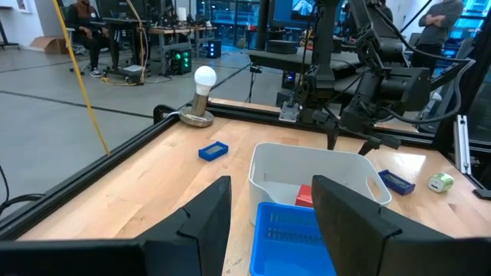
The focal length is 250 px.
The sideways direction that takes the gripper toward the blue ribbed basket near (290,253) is right.
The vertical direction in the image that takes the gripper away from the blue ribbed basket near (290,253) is up.
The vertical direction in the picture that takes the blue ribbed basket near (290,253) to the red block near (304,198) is up.
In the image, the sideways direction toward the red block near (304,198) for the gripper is right.
